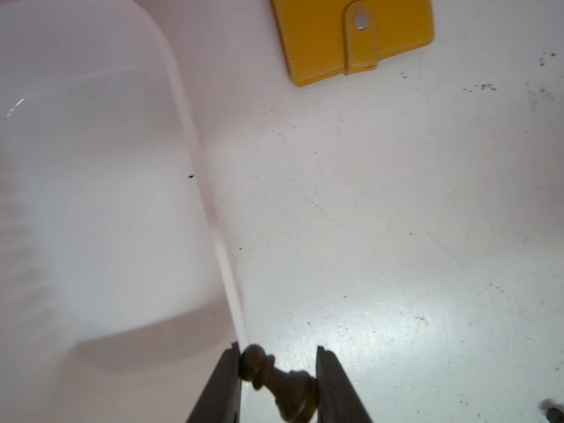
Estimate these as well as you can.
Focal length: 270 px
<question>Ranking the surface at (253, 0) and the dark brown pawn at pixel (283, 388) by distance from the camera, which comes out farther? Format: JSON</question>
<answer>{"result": "surface at (253, 0)"}</answer>
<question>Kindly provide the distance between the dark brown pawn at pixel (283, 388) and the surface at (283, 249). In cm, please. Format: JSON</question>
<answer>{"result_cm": 13.1}</answer>
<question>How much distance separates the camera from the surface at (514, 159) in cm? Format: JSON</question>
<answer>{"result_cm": 21.9}</answer>
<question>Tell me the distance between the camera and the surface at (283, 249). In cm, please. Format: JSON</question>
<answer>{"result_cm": 21.6}</answer>
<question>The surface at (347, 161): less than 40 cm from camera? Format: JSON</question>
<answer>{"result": true}</answer>
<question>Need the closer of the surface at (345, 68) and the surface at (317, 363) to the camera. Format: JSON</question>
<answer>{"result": "surface at (317, 363)"}</answer>
